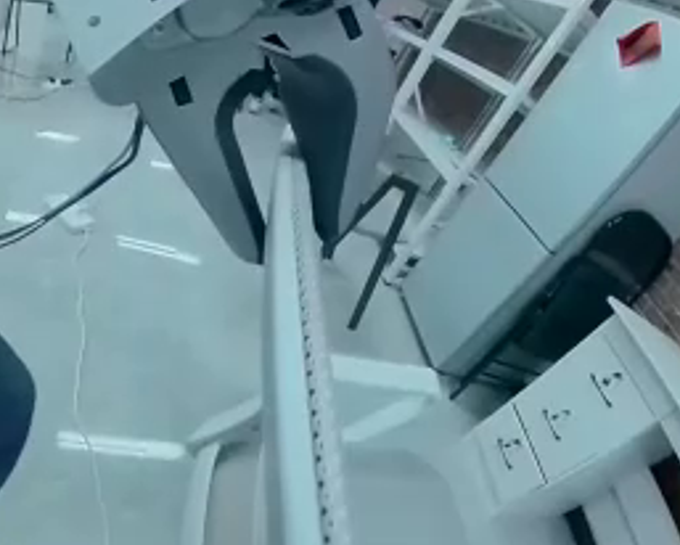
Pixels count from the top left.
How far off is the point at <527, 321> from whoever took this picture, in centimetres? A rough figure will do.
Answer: From the viewpoint of this photo, the point at <527, 321> is 132 centimetres away.
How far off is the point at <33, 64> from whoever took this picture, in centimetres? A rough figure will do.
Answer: From the viewpoint of this photo, the point at <33, 64> is 209 centimetres away.
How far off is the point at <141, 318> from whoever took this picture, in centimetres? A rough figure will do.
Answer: From the viewpoint of this photo, the point at <141, 318> is 108 centimetres away.
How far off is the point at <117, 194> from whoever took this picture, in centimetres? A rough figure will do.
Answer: From the viewpoint of this photo, the point at <117, 194> is 147 centimetres away.
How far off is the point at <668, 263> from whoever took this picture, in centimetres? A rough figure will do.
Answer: From the viewpoint of this photo, the point at <668, 263> is 126 centimetres away.
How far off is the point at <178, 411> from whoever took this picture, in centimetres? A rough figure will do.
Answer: From the viewpoint of this photo, the point at <178, 411> is 91 centimetres away.
